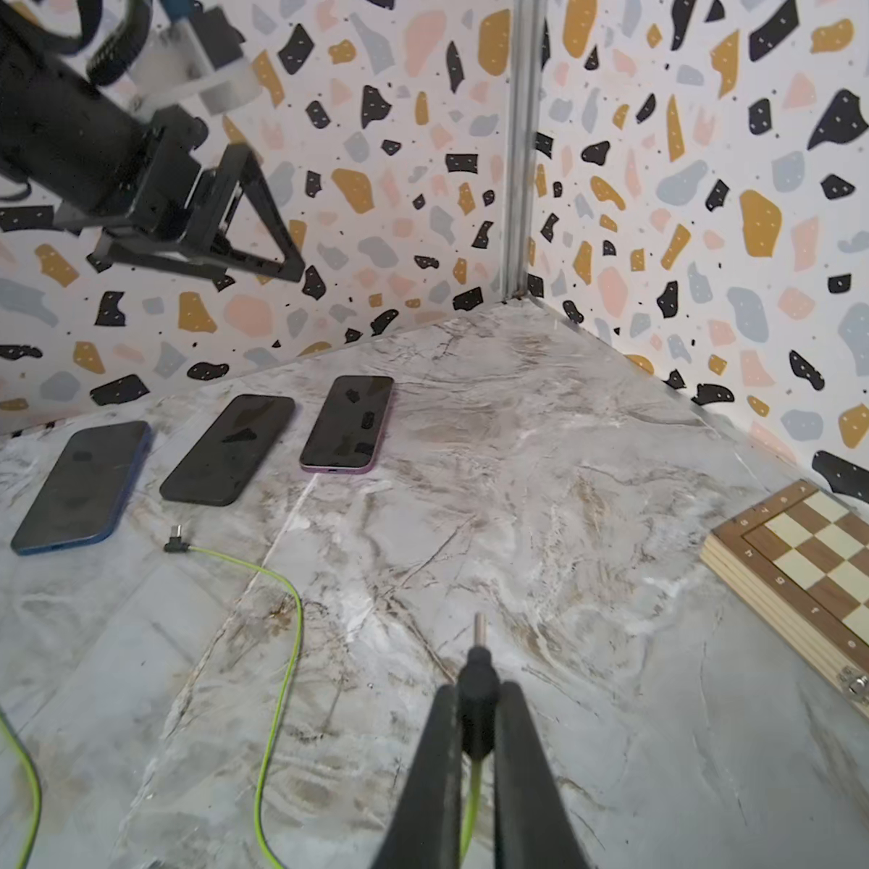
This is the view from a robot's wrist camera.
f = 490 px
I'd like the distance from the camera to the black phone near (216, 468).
0.458 m
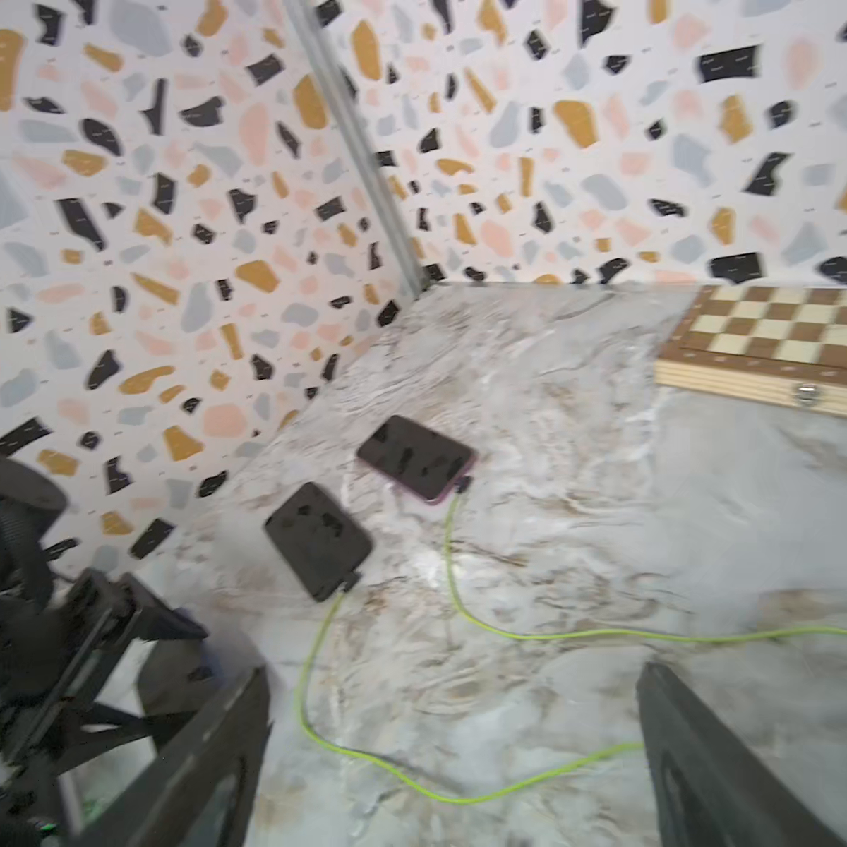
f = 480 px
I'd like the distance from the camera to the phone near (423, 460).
0.504 m
